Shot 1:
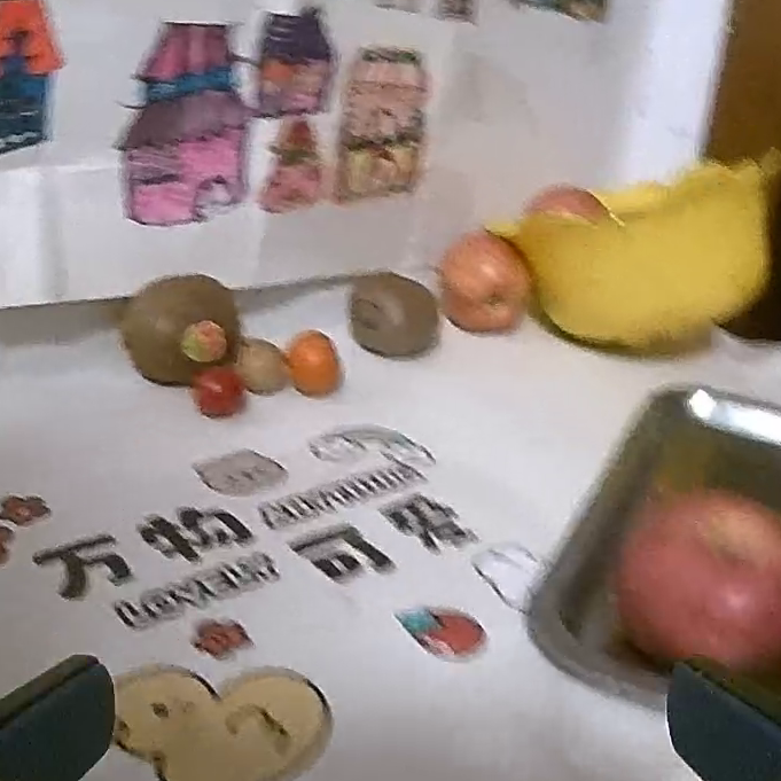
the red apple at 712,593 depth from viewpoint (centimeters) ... 27
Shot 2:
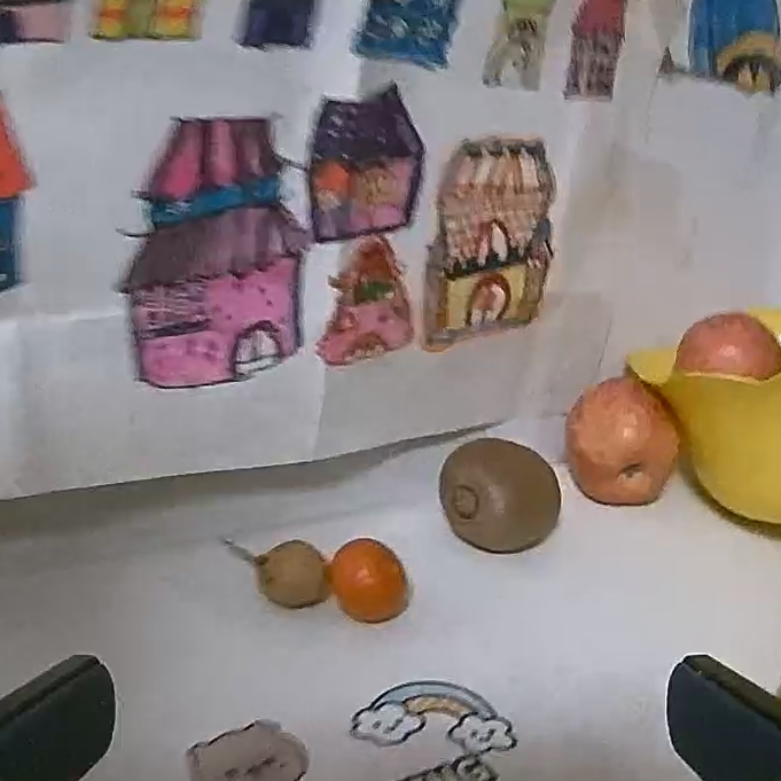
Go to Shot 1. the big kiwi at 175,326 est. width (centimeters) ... 6
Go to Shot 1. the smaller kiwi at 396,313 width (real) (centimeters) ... 6
